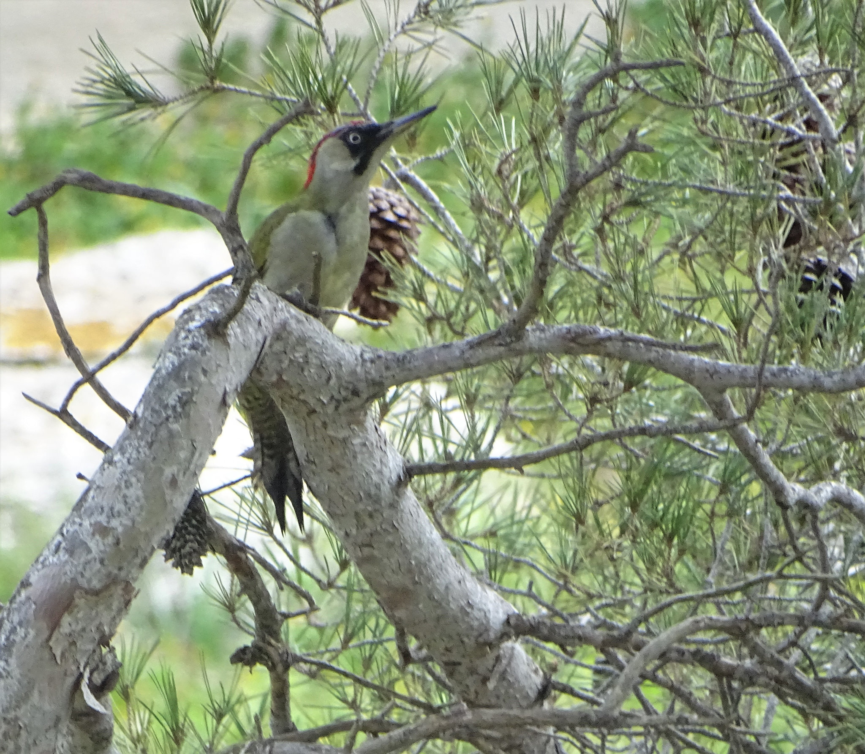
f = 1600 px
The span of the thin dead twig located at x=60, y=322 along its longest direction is 16 centimeters.
